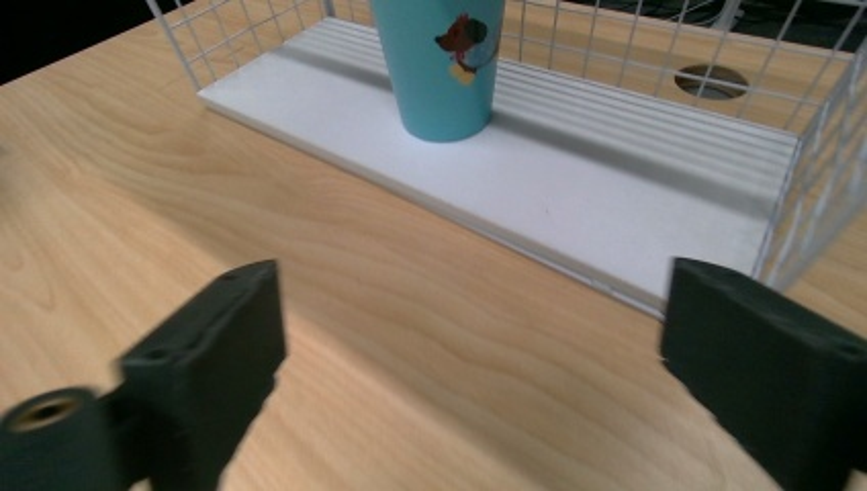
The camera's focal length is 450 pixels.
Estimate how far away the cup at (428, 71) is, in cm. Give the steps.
Real span ≈ 6.6 cm
Opposite edges: (389, 71), (495, 71)
Span in pixels = 495 - 389 = 106 px
Depth = focal length × real span / span in pixels = 450 × 6.6 / 106 = 28.0 cm
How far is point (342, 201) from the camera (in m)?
0.278
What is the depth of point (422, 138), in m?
0.306
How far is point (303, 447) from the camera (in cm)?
18.5
